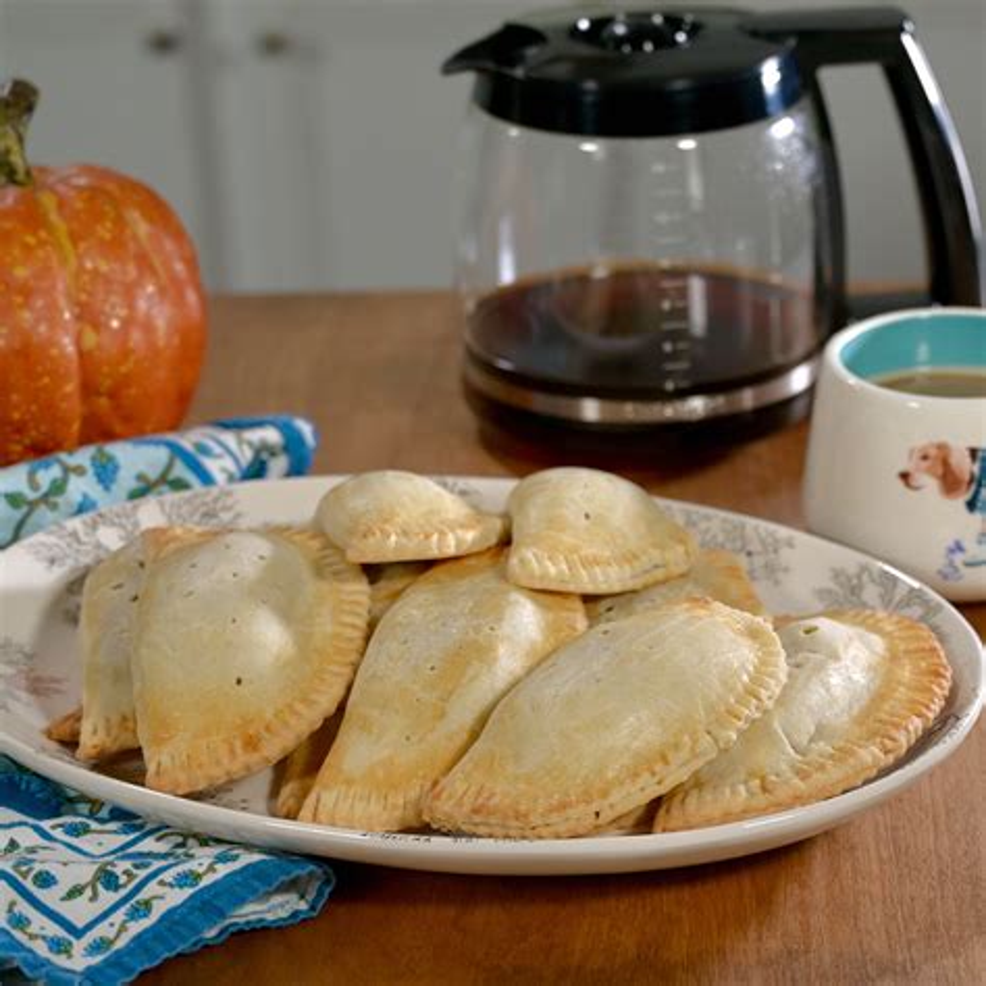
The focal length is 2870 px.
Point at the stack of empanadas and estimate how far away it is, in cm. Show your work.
Pixel: (487, 668)
Edge pixels: (82, 643), (943, 693)
Apparent size = √((943 - 82)² + (693 - 643)²) = 862 px
Physical size ≈ 27.9 cm
Depth = focal length · physical size / apparent size = 2870 · 27.9 / 862 = 92.9 cm
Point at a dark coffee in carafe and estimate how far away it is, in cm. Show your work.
Pixel: (641, 327)
Edge pixels: (466, 331), (816, 327)
Apparent size = √((816 - 466)² + (331 - 327)²) = 350 px
Physical size ≈ 15.0 cm
Depth = focal length · physical size / apparent size = 2870 · 15.0 / 350 = 123.0 cm
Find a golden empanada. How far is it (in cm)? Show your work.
Pixel: (612, 720)
Edge pixels: (433, 824), (774, 633)
Apparent size = √((774 - 433)² + (824 - 633)²) = 391 px
Physical size ≈ 12.1 cm
Depth = focal length · physical size / apparent size = 2870 · 12.1 / 391 = 88.8 cm
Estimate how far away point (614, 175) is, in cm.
122.6
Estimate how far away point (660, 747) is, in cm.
87.5
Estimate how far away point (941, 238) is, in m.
1.25
